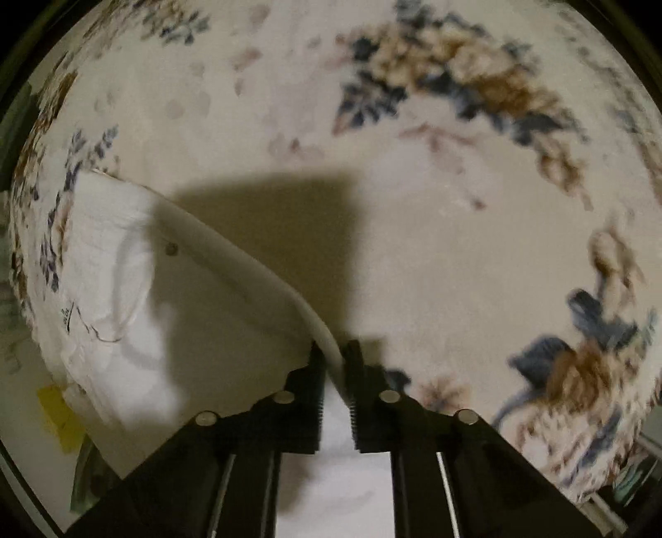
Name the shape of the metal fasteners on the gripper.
The metal fasteners are round.
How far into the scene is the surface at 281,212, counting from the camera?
11 cm
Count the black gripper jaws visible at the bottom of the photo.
There are two black gripper jaws.
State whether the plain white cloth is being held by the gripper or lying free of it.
The plain white cloth is pinched between the gripper's jaws.
